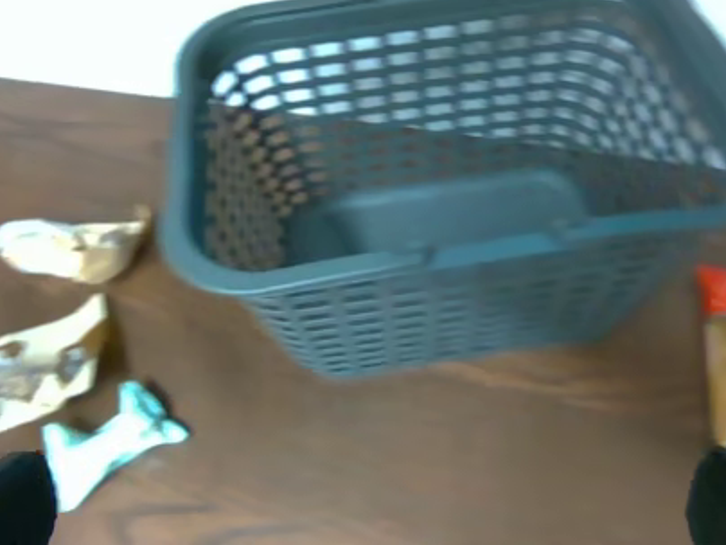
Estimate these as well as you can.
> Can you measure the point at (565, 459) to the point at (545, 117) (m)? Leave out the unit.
0.364
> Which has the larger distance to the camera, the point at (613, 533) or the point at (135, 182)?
point at (135, 182)
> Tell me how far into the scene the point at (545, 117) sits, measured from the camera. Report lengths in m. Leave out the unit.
0.646
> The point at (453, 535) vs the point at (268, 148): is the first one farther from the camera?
No.
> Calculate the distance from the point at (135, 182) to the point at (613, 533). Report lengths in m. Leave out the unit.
0.708
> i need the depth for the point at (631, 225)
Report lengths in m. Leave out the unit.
0.366
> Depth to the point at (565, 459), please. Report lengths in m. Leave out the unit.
0.558
